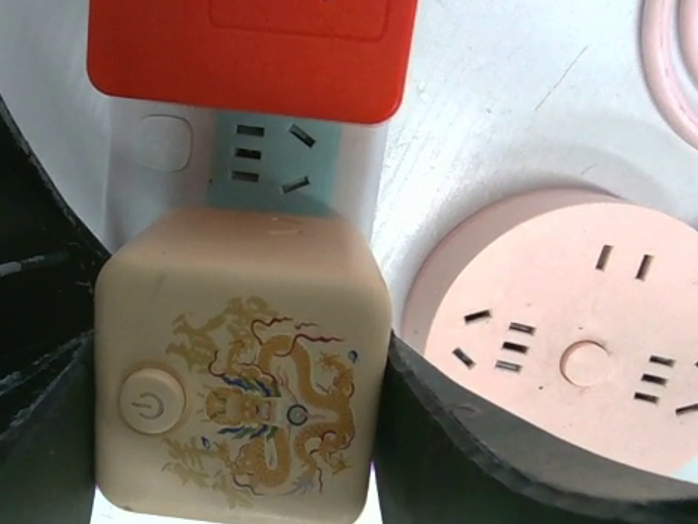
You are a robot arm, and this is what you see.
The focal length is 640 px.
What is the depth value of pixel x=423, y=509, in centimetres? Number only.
10.5
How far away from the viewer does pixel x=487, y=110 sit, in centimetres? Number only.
21.5
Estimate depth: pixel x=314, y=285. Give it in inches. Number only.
4.5
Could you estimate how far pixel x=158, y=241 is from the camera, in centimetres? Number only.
12.2
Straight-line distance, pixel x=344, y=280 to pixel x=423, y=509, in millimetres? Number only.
40
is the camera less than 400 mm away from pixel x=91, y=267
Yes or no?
Yes.
